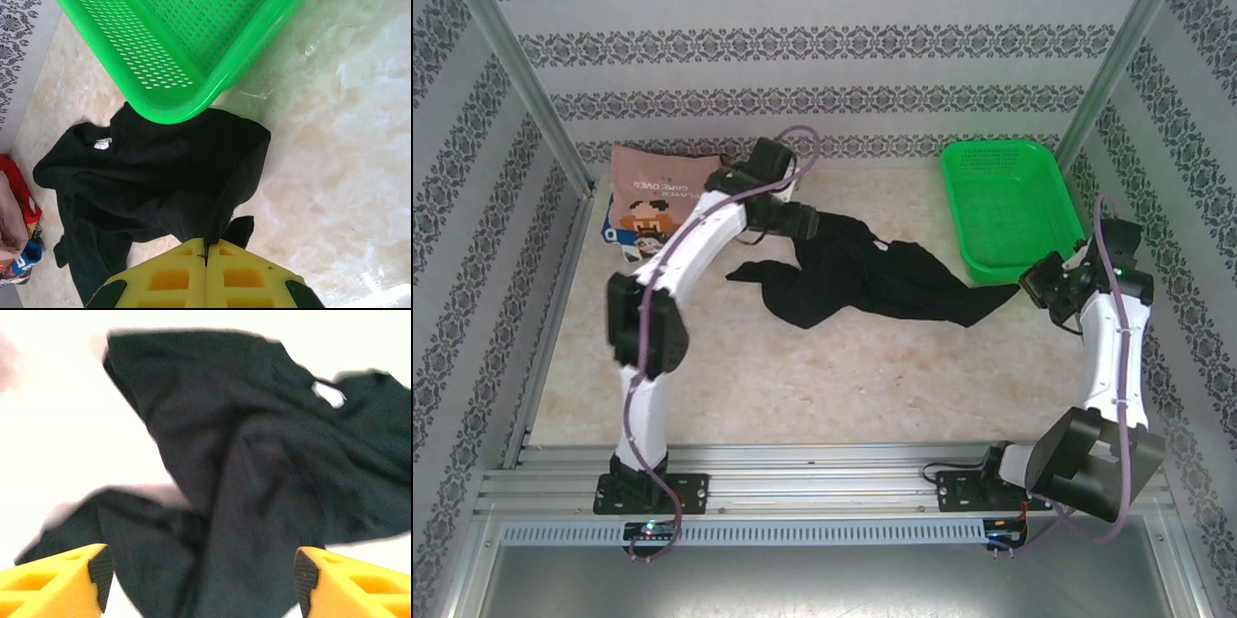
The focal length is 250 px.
> whats the distance gripper tips -> the black cloth at pixel column 257, row 470
Answer in inches. Leave out the unit.
6
